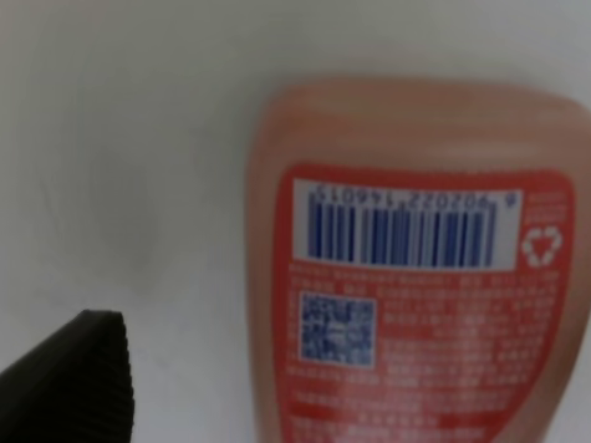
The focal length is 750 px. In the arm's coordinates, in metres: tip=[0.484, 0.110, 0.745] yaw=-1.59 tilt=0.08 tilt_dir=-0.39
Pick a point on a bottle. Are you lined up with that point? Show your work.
Bottle: pixel (429, 256)
Going straight down, the gripper lands at: (375, 333)
Offset right in the picture ≈ 0.007 m
Offset up in the picture ≈ 0.023 m
Picture right, in the arm's axes = (cos(yaw), sin(yaw)) = (cos(-1.59), sin(-1.59)) = (-0.019, -1.000)
Picture up, in the arm's axes = (-sin(yaw), cos(yaw)) = (1.000, -0.019)
Move = offset right × picture right + offset up × picture up = 0.007 × (-0.019, -1.000) + 0.023 × (1.000, -0.019) = (0.023, -0.007) m
Goal = tip + move = (0.484, 0.110) + (0.023, -0.007) = (0.507, 0.103) m
Length of the move = √(0.023² + (-0.007)²) = 0.024 m
Lined up (within 0.02 m)? 0.024 ≥ 0.02, so no
